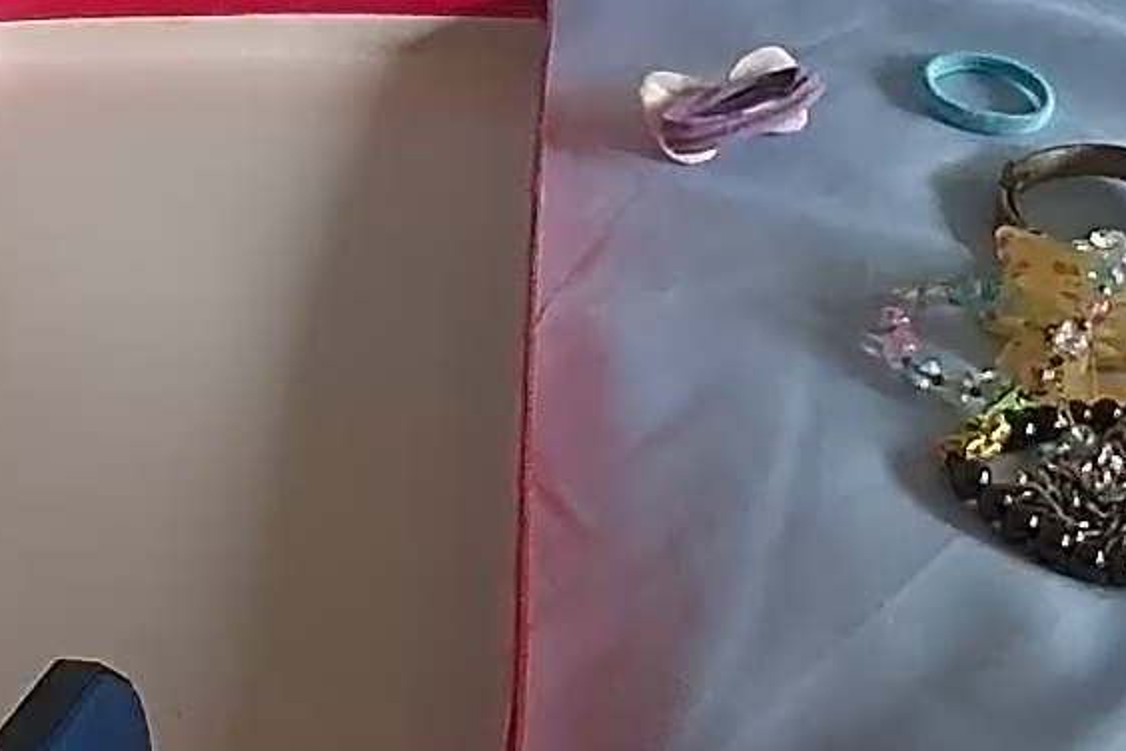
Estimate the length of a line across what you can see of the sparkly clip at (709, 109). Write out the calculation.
Real span ≈ 5.1 cm
Edges: (648, 124), (821, 83)
Span in pixels = √((821 − 648)² + (124 − 83)²) = 178 px
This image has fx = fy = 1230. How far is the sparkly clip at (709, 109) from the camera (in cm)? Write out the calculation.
Depth = focal length × real span ÷ span in pixels = 1230 × 5.1 ÷ 178 = 35.2 cm
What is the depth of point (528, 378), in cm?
25.8
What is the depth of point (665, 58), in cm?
38.2
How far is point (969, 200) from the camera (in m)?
0.326
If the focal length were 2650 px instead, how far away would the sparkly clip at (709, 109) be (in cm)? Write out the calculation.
Depth = focal length × real span ÷ span in pixels = 2650 × 5.1 ÷ 178 = 75.9 cm
